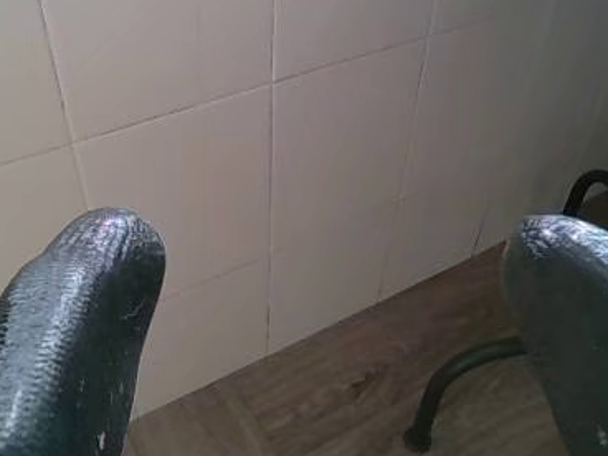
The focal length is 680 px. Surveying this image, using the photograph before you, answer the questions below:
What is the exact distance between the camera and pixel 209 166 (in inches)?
25.36

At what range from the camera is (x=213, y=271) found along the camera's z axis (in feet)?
2.49

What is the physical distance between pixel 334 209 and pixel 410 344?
0.894 ft

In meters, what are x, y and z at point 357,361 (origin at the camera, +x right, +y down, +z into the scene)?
(0.074, 0.181, 0.945)

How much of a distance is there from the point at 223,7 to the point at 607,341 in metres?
0.51

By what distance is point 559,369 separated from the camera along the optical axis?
9.0 centimetres

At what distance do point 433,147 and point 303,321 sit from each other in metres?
0.30

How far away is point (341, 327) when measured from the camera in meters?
0.98

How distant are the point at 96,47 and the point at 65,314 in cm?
47.0

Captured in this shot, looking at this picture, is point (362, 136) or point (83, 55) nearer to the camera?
point (83, 55)

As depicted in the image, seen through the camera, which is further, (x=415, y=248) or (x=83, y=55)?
(x=415, y=248)

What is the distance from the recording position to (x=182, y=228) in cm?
68.3

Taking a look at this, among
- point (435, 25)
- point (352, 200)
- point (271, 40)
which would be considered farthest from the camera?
point (352, 200)

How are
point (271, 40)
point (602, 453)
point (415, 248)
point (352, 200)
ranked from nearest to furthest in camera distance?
point (602, 453) → point (271, 40) → point (352, 200) → point (415, 248)

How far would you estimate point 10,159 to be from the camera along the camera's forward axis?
1.714ft

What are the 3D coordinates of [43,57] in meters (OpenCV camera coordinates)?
(-0.191, -0.126, 0.480)

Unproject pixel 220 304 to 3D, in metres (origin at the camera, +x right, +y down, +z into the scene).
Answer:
(-0.099, 0.090, 0.809)

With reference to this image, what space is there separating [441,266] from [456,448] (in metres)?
0.29

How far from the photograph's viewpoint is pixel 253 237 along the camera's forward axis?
0.76m

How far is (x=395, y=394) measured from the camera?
0.92 meters

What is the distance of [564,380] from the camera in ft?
0.29

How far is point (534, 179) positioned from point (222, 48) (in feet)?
2.11
